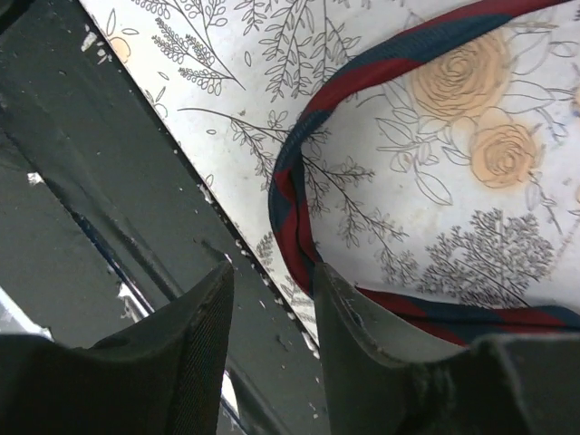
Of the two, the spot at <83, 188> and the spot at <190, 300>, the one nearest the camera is the spot at <190, 300>.
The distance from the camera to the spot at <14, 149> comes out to 17.2 centimetres.
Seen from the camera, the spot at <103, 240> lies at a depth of 18.4 centimetres.
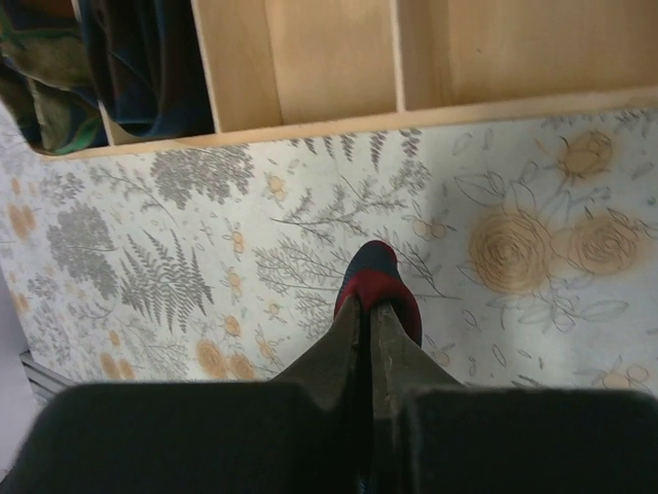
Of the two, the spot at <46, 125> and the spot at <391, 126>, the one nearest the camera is the spot at <391, 126>.
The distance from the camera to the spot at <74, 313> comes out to 56.3 centimetres.
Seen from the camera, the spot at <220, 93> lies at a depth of 23.5 centimetres.
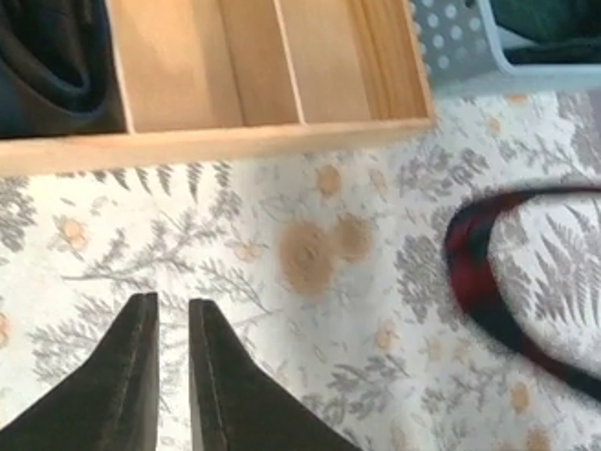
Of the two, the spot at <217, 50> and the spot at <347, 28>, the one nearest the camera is the spot at <217, 50>.
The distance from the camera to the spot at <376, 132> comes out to 48.7 centimetres.
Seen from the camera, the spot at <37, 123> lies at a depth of 32.2 centimetres.
